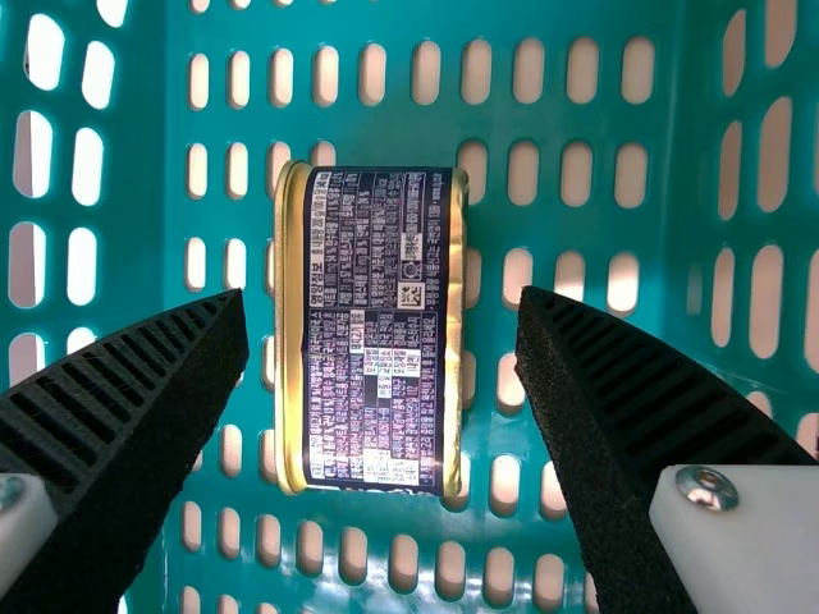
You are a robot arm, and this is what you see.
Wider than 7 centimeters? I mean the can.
no
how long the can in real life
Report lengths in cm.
8.8
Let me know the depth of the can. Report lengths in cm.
13.1
